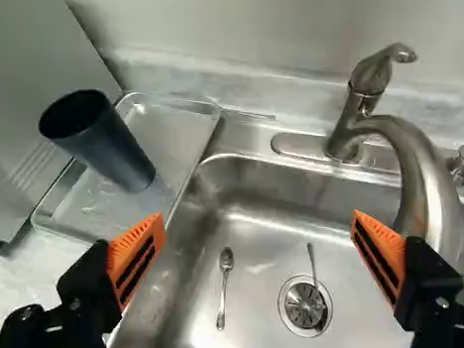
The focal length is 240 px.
Is the width of the round drain greater than 60 millimeters? True or false?

True

I need the round drain at the silver-toned rectangular tray seen at column 84, row 205. Do I move it left or right in the picture?

left

Which way, up or down in the image, would the silver-toned rectangular tray seen at column 84, row 205 have to slide to end up at the round drain?

down

